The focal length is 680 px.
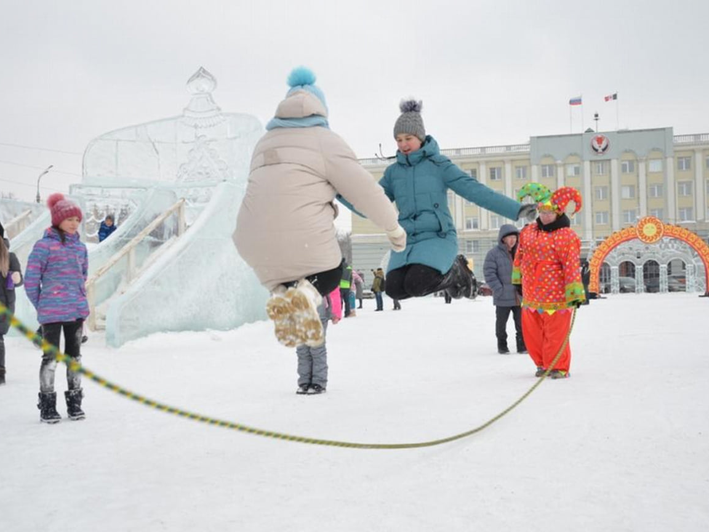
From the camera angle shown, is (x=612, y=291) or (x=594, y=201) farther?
(x=594, y=201)

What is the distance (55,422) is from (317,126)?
3.50m

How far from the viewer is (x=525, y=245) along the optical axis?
7943 mm

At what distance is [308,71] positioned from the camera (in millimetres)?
4302

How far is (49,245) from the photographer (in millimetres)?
5942

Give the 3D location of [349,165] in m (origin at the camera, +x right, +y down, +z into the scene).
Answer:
(-0.03, -0.60, 4.04)

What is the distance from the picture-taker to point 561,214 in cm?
775

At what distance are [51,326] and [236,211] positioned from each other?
8.80m

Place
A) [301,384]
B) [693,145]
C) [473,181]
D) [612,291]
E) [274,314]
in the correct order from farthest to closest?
1. [693,145]
2. [612,291]
3. [301,384]
4. [473,181]
5. [274,314]

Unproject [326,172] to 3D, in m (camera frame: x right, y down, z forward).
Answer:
(-0.17, -0.56, 4.03)

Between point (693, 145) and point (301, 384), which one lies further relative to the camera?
point (693, 145)

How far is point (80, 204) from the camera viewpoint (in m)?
16.7

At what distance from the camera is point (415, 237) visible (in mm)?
4973

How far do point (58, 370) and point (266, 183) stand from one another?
570 centimetres

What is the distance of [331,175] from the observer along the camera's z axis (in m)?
4.03

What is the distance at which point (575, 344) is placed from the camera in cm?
1091

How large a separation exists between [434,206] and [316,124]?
4.32ft

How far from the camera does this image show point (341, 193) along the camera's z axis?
4105 millimetres

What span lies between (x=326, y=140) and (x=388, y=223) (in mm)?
667

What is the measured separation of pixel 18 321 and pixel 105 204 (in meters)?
15.8

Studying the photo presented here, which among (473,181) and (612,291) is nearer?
(473,181)

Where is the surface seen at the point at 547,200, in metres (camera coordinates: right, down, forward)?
(1.84, -0.63, 6.47)

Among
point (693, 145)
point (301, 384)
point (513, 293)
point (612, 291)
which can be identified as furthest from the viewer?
point (693, 145)
